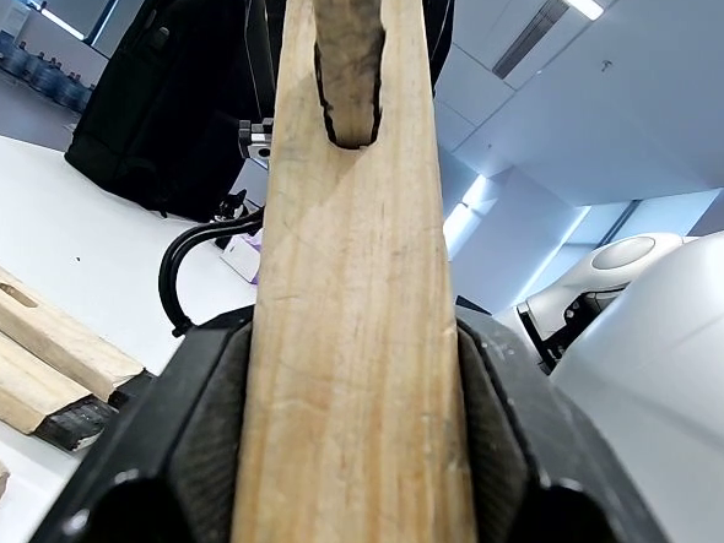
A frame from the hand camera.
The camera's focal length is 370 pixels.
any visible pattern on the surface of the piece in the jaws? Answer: Yes, wood grain runs along its length.
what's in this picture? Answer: A gripper holds a pale piece of wood with a slot in it, over a white table with more wooden pieces, a black bag and a white robot arm in an office-like room.
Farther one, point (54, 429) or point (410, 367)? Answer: It's point (54, 429).
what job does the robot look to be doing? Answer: Handling or assembling slotted wooden parts
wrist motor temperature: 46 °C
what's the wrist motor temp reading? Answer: The wrist motor temperature is 46 °C.
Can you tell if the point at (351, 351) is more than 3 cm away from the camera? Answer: yes
